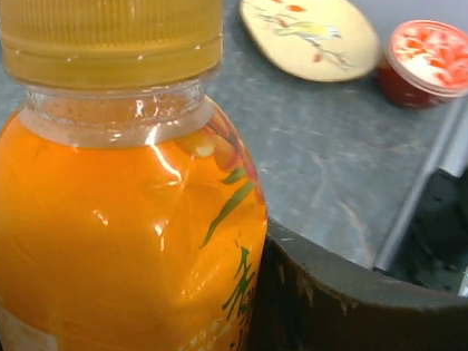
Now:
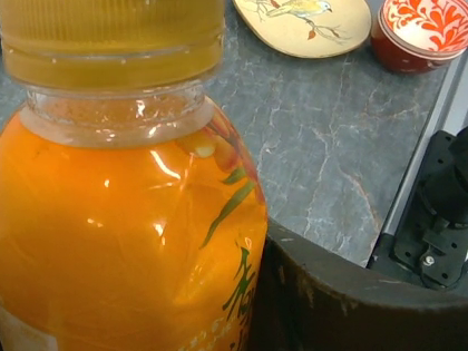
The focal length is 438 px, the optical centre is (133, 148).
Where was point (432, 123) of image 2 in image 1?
[431, 160]
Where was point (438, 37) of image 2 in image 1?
[444, 74]
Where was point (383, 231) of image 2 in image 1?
[375, 265]
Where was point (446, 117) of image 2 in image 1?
[445, 156]
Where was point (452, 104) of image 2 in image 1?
[453, 144]
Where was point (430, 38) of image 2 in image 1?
[436, 74]
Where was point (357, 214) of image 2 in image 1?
[350, 245]
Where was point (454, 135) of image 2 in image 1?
[453, 175]
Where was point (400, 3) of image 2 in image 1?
[408, 37]
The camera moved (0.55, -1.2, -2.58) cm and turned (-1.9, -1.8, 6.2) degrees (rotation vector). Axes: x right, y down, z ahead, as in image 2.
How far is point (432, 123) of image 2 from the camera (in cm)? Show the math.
In image 1: (431, 160)
Lens distortion: small
With the camera's turn undone = (431, 160) rotated by (1.9, 1.8, -6.2) degrees = (451, 112)
Parallax in x = 451 - 432 = 19 px
Pixels from centre = 451 - 133 = 318 px
Depth = (focal length · move right - pixels from centre · move ahead) / parallax = (438 · 0.55 - 318 · (-2.58)) / 19 = (240.9 - (-820.44)) / 19 = 1061.34 / 19 = 55.9 cm
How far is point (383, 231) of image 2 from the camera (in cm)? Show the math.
In image 1: (375, 265)
Lens distortion: small
With the camera's turn undone = (375, 265) rotated by (1.9, 1.8, -6.2) degrees = (402, 224)
Parallax in x = 402 - 383 = 19 px
Pixels from centre = 402 - 133 = 269 px
Depth = (focal length · move right - pixels from centre · move ahead) / parallax = (438 · 0.55 - 269 · (-2.58)) / 19 = (240.9 - (-694.02)) / 19 = 934.92 / 19 = 49.2 cm
